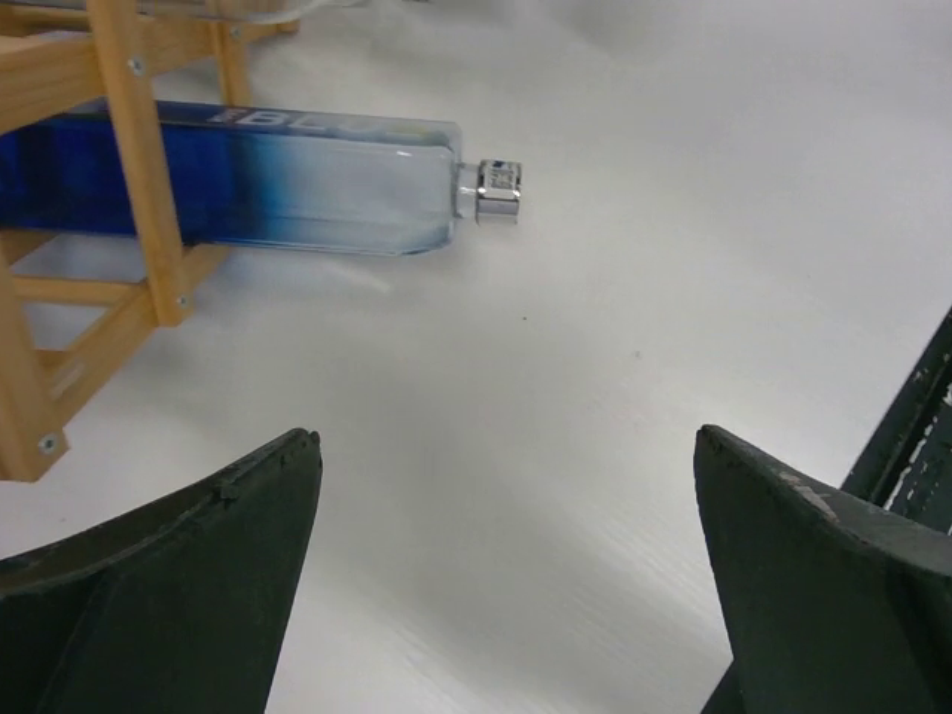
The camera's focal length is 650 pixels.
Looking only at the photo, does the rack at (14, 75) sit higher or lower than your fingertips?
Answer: higher
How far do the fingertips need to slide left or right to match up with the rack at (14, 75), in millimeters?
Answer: 160 millimeters left
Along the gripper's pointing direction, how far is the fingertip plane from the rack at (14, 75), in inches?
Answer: 4.9 inches
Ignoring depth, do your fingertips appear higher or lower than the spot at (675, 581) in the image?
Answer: higher
